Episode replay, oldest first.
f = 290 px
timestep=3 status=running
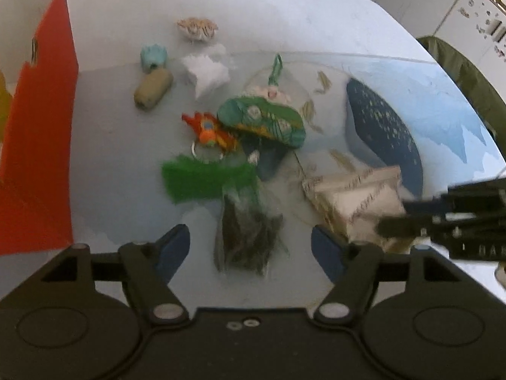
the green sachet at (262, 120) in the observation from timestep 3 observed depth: 9.4 inches
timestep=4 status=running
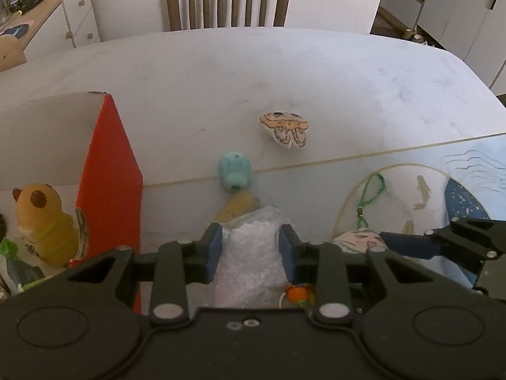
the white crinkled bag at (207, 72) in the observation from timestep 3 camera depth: 10.9 inches
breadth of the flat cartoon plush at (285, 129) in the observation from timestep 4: 1.7 inches
